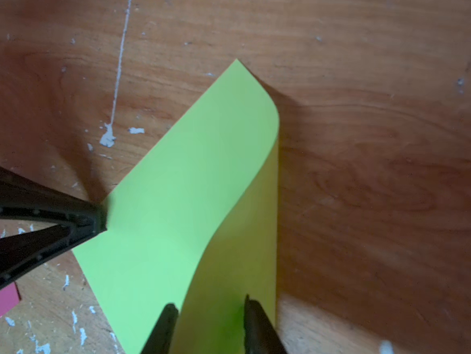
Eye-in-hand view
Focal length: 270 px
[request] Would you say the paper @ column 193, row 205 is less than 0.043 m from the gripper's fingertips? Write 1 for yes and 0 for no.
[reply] 0
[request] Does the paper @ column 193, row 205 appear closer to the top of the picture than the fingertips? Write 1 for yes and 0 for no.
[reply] 1
